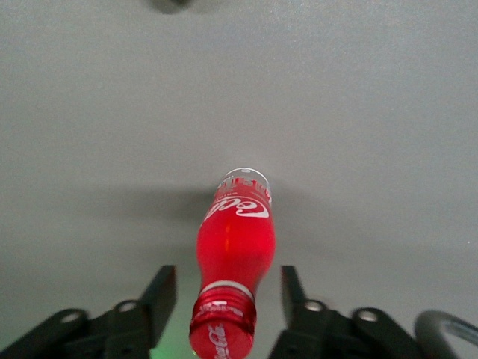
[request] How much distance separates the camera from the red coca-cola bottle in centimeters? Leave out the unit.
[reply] 14.1
